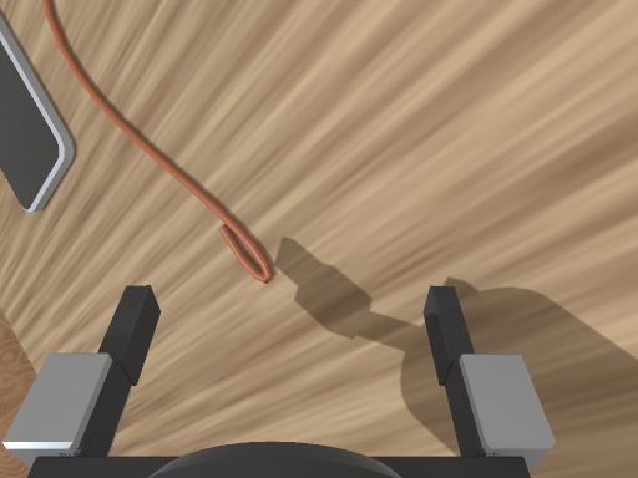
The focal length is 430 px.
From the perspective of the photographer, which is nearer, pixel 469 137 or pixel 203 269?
pixel 469 137

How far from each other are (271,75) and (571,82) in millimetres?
99

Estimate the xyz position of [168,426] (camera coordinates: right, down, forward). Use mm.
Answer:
(-89, 112, 256)

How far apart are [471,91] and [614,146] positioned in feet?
0.131

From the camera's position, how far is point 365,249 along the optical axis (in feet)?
0.516

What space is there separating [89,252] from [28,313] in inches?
4.47

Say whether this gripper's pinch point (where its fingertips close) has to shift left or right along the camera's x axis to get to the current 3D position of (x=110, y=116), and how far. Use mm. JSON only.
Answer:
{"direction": "left", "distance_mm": 92}

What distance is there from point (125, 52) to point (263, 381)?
0.166 metres

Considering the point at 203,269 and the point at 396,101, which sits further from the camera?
the point at 203,269

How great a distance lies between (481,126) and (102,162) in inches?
7.54

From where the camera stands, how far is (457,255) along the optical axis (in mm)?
140

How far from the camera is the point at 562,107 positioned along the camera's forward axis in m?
0.115

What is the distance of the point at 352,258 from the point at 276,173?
0.045m

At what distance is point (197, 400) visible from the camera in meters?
0.235

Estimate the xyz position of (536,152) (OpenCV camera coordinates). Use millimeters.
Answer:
(61, -24, 121)

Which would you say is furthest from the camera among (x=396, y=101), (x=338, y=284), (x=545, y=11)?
(x=338, y=284)

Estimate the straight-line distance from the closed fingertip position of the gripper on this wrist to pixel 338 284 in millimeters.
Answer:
30

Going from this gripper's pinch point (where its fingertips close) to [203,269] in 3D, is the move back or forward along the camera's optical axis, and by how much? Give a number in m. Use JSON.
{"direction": "forward", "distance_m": 0.065}

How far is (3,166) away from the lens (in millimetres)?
270

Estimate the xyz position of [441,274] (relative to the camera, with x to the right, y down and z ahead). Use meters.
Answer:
(0.041, 0.012, 0.144)

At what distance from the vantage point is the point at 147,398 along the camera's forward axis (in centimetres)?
26.2

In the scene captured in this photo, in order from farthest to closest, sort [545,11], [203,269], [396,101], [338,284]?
1. [203,269]
2. [338,284]
3. [396,101]
4. [545,11]

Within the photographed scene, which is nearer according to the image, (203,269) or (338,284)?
(338,284)

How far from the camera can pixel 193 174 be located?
19.5 centimetres

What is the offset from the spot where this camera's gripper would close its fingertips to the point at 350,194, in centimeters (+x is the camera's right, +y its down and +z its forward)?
(2.0, -3.6, 1.3)

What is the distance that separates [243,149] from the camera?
17.6 cm

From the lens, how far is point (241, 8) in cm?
16.1
